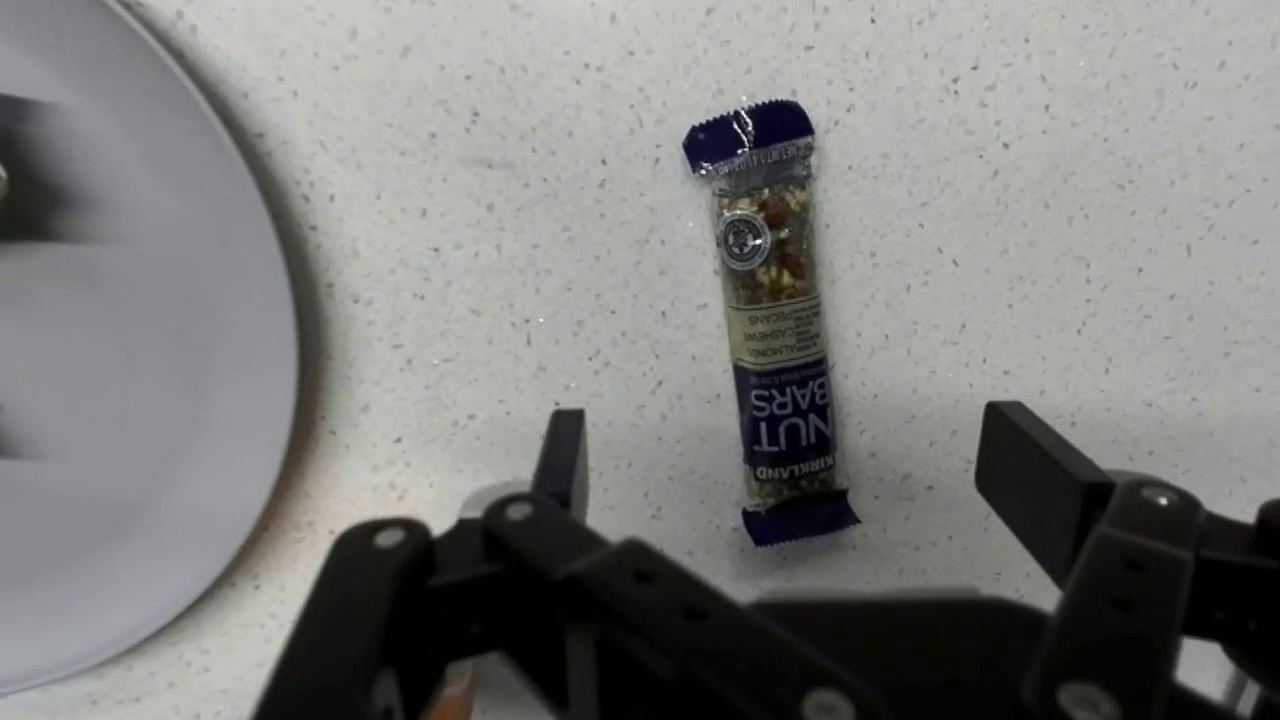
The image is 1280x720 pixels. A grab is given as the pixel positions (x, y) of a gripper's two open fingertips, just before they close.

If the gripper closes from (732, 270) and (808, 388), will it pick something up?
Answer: No

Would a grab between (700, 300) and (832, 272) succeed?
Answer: Yes

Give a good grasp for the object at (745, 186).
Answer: [[699, 345], [842, 316]]

